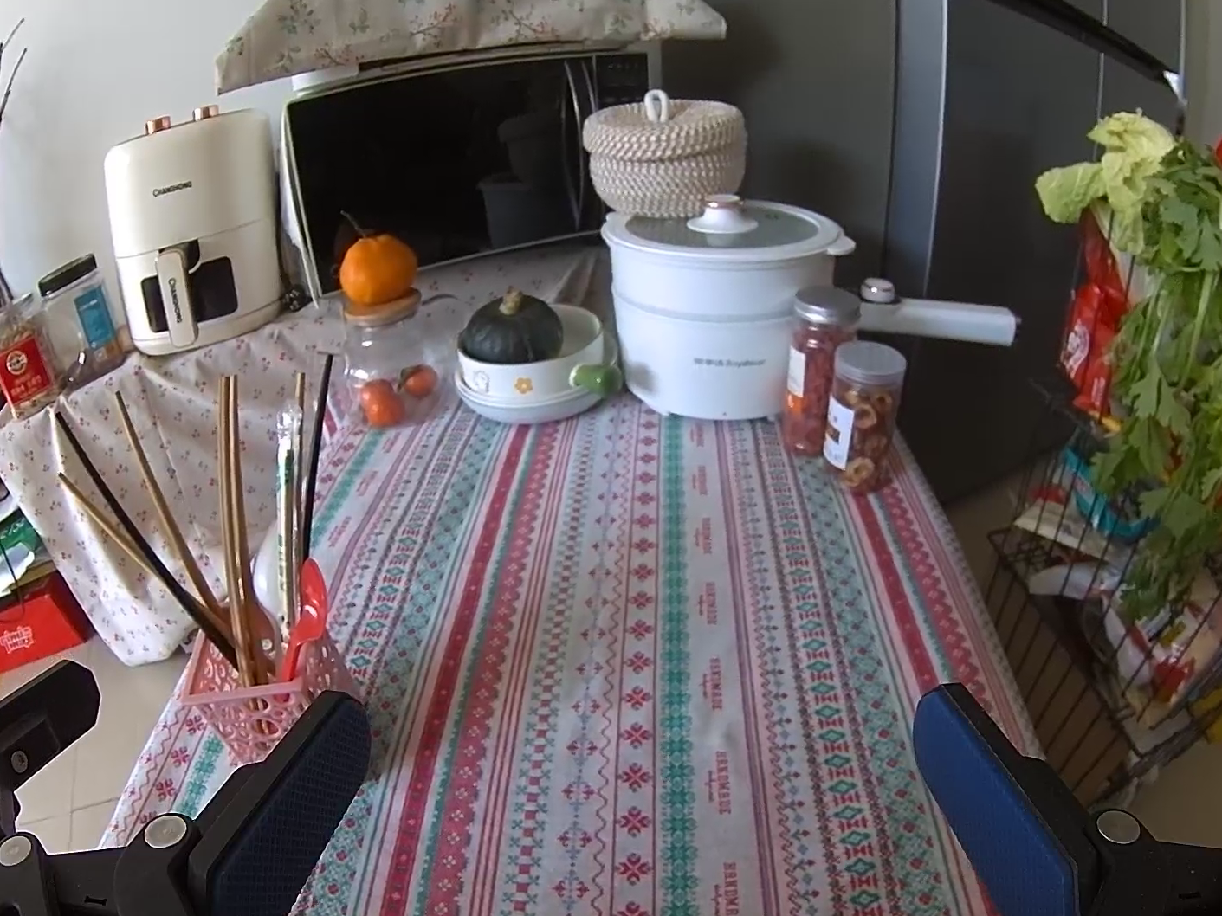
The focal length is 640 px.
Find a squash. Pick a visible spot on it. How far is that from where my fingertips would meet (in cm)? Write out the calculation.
Where the fingertips would meet: pixel (651, 673), depth ≈ 12.9 cm
Squash: pixel (514, 330), depth ≈ 60.8 cm
Ahead = object depth − fingertip depth = 60.8 − 12.9 = 47.9 cm
Right of the fingertips ≈ -13.0 cm
Down from the fingertips ≈ -20.0 cm
Distance = √(ahead² + right² + down²) = √(47.9² + (-13.0)² + (-20.0)²) = 53.5 cm
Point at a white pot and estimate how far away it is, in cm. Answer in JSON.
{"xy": [707, 287], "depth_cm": 53.4}
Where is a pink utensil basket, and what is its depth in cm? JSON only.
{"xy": [255, 717], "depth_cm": 27.5}
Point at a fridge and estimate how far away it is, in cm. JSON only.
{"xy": [904, 64], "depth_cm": 56.1}
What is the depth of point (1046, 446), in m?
1.080
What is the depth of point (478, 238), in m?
0.739
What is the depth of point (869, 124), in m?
0.649
